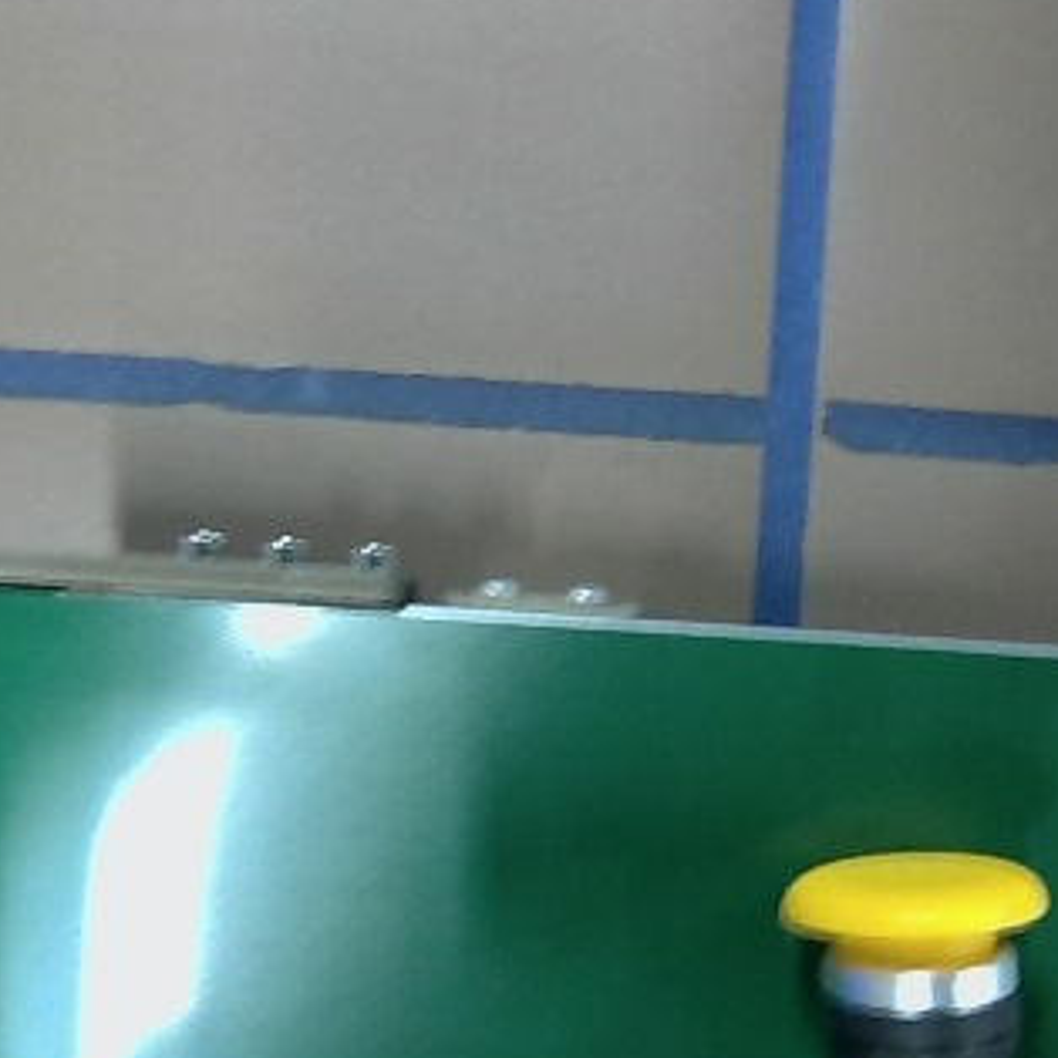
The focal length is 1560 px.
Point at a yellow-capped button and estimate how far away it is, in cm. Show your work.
Location: (914, 908)
Edges: (780, 911), (1046, 911)
Span in pixels = 1046 - 780 = 266 px
Real span ≈ 4.3 cm
Depth = focal length × real span / span in pixels = 1560 × 4.3 / 266 = 25.2 cm
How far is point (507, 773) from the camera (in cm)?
25.9
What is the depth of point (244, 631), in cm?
25.7
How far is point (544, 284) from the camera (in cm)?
32.1
